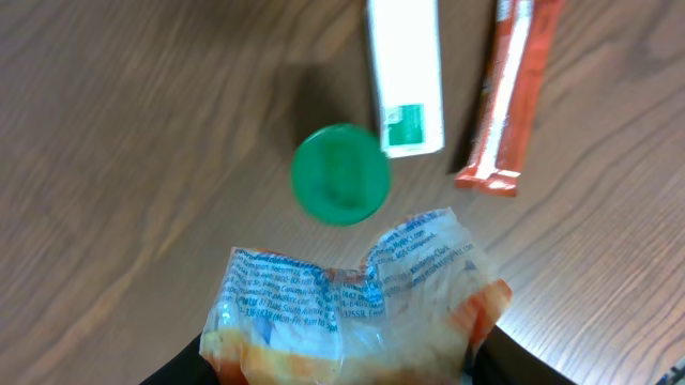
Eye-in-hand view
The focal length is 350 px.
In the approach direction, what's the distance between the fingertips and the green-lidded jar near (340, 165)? 139 mm
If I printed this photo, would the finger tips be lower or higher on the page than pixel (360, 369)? higher
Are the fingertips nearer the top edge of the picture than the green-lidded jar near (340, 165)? no
